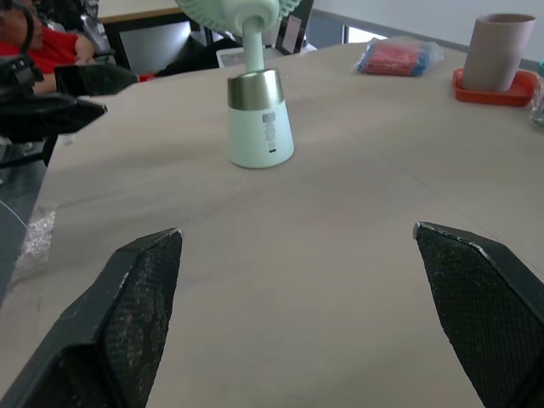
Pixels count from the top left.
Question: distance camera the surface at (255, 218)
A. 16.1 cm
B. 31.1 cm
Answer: B.

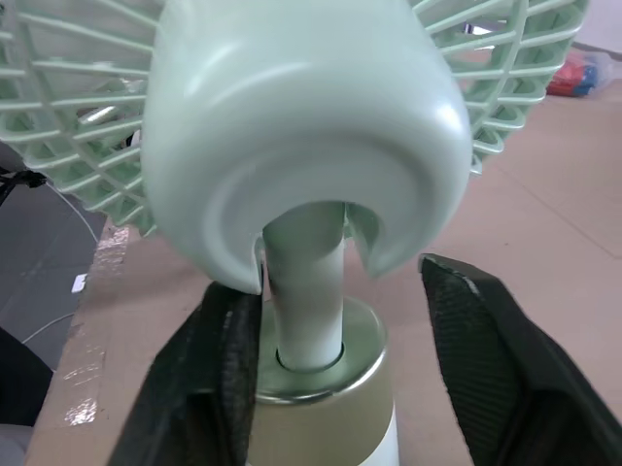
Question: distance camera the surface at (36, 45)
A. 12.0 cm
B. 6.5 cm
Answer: B.

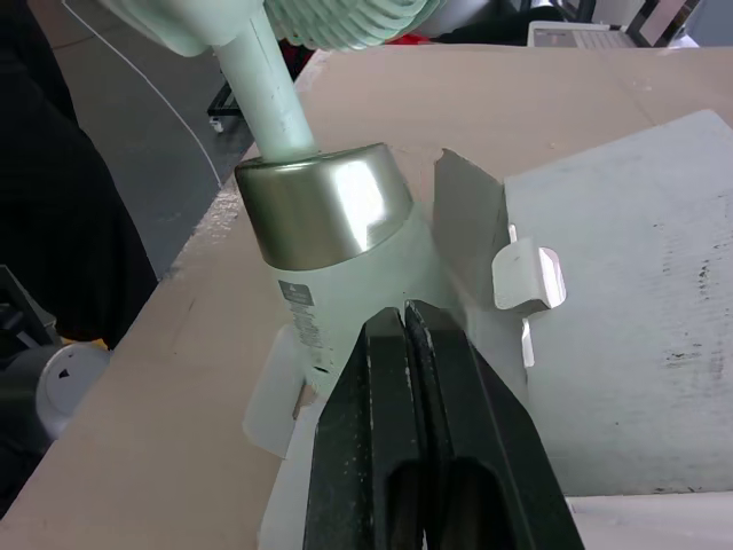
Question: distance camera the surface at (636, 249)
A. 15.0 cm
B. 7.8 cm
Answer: A.

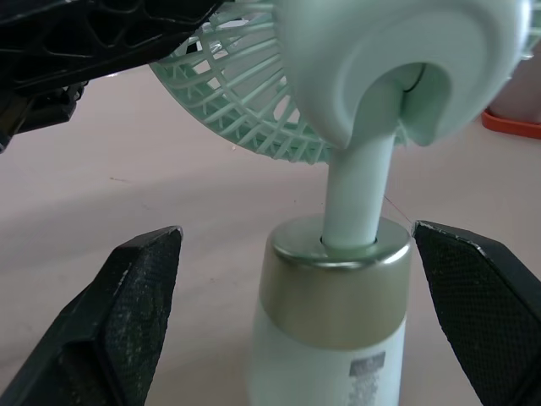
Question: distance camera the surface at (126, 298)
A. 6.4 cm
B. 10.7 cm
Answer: A.

